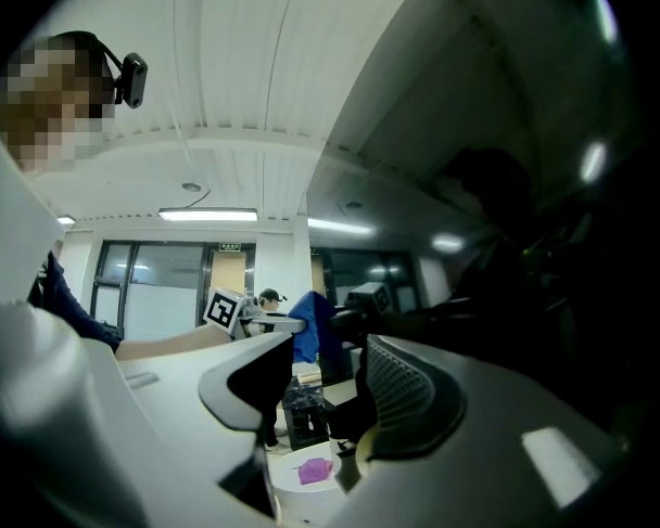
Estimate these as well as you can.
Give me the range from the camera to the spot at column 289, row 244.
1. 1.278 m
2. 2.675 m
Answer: 2
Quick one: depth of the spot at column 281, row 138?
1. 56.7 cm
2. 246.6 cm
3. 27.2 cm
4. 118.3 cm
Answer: 4
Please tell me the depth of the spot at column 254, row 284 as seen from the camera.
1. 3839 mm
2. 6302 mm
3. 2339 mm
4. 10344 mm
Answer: 3
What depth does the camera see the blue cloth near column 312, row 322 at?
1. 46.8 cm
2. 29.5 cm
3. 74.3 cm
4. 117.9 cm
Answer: 2
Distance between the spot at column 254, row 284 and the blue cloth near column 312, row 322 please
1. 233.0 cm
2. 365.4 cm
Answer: 1
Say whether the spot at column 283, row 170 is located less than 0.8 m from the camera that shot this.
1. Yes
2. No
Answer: 2
